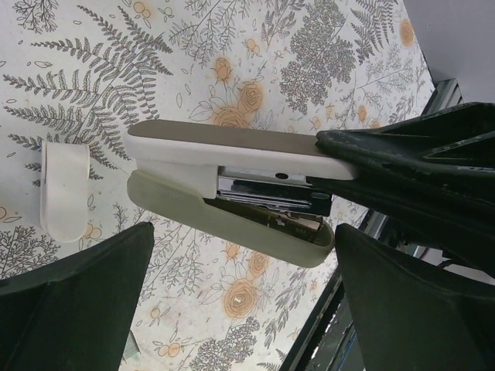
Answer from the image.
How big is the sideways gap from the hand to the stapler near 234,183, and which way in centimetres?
left by 0.3 centimetres

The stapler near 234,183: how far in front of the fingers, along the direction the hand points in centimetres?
0.8 centimetres

